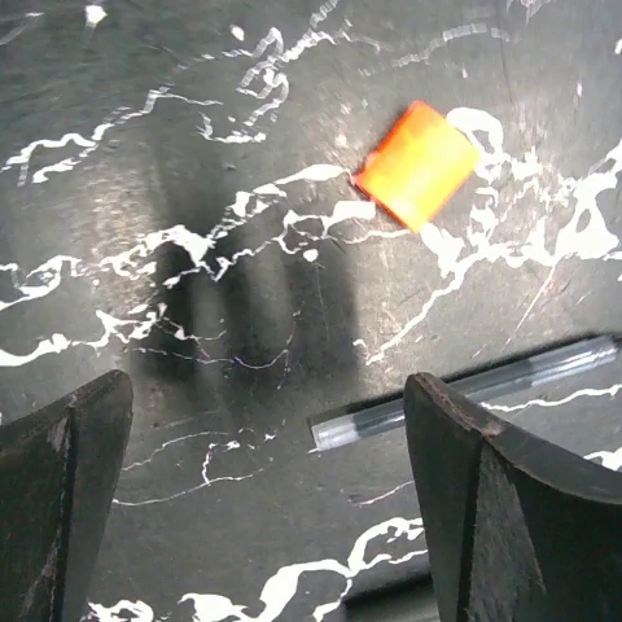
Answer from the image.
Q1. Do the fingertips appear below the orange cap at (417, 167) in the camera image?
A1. yes

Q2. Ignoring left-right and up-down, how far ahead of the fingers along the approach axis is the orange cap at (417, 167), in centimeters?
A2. 6.1

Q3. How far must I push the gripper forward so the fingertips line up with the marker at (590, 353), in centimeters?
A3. 3.3

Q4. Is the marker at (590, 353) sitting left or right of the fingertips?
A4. right

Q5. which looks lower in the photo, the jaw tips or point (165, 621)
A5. point (165, 621)

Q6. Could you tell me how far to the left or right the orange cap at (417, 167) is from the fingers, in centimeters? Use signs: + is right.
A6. 4.6

